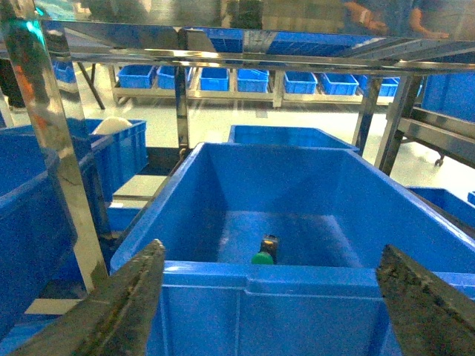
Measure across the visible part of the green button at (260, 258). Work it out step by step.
Real size: about 3.2 cm
Opposite edges: (252, 258), (272, 258)
Size in pixels = 272 - 252 = 20 px
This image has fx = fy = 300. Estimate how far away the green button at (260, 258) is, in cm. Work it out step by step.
Depth = focal length * real size / size in pixels = 300 * 3.2 / 20 = 48.0 cm
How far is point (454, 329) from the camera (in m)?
0.068
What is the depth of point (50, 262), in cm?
45.8
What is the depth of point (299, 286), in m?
0.234
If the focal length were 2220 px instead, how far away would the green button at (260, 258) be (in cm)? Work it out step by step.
Depth = focal length * real size / size in pixels = 2220 * 3.2 / 20 = 355.2 cm
